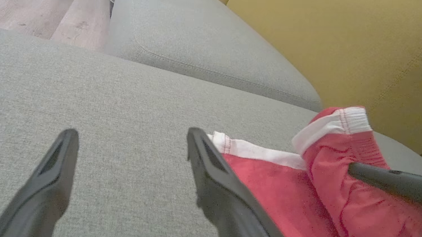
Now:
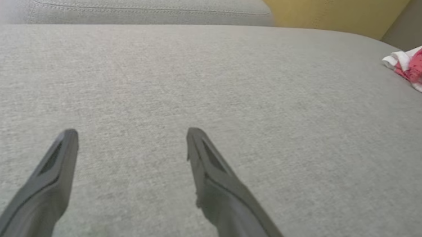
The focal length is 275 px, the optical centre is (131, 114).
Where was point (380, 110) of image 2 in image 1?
hidden
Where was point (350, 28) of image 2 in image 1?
[391, 134]
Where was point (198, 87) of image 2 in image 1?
[238, 124]
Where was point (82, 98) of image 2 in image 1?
[175, 109]
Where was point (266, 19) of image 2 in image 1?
[314, 106]
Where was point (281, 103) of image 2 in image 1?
[285, 148]
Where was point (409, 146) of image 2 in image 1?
hidden
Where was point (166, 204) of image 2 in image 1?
hidden
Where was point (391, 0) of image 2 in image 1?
out of view
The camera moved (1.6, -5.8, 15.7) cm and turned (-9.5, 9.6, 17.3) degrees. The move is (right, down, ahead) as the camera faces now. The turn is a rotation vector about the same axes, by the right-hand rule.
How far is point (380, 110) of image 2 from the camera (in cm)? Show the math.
In image 1: hidden, so can't triangulate
Depth by eye ≈ 22.6 cm
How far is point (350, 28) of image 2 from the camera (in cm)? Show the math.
In image 1: (391, 134)
Lens distortion: too large to triangulate
Depth by eye ≈ 61.8 cm
